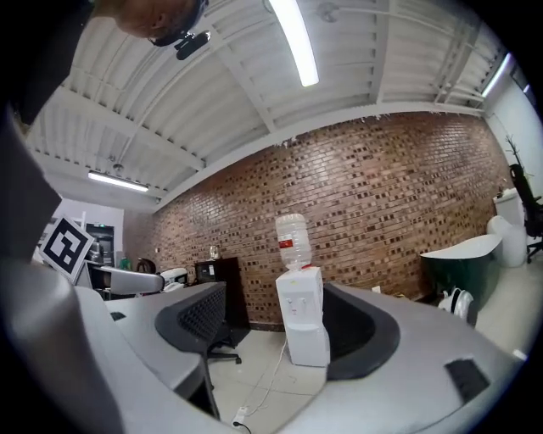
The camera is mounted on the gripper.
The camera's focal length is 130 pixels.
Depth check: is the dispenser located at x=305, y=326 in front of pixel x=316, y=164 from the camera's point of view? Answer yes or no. Yes.
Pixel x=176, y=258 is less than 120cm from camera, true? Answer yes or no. No.
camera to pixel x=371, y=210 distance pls 116.3cm.
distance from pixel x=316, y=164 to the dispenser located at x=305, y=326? 161.8cm.
